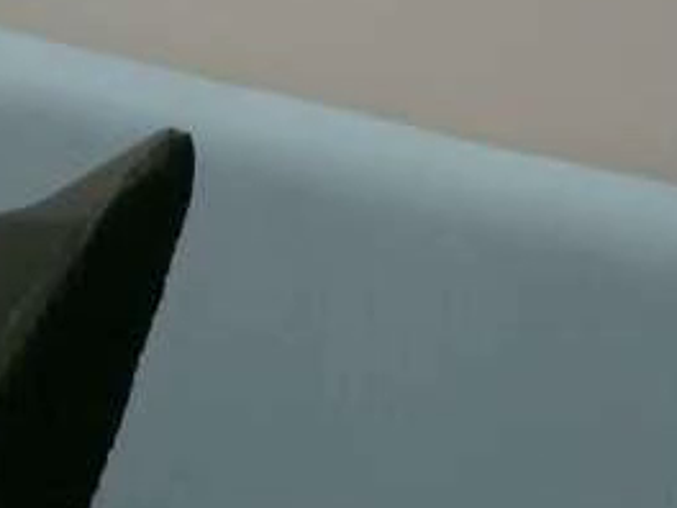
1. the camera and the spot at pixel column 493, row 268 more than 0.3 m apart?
yep
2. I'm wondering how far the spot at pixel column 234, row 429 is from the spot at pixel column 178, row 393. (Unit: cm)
6.3 cm
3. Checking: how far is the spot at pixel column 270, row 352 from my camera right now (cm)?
77.4 cm
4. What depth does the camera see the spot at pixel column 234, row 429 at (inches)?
31.6 in
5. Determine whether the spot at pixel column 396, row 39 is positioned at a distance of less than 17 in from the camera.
nope
